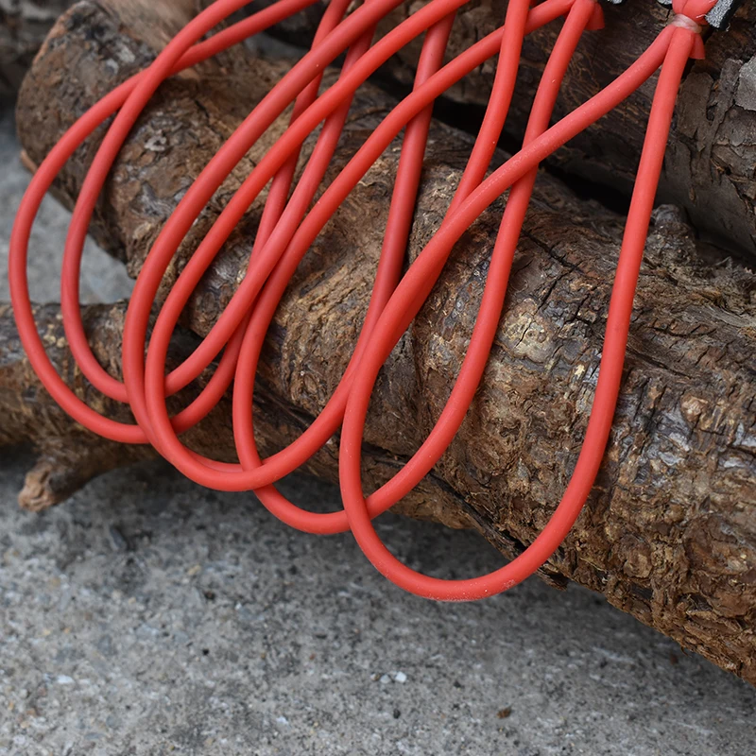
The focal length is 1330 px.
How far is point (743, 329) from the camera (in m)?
0.284
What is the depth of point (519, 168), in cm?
28.3
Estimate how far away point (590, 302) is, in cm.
28.8
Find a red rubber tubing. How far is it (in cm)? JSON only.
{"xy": [599, 402], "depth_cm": 27.1}
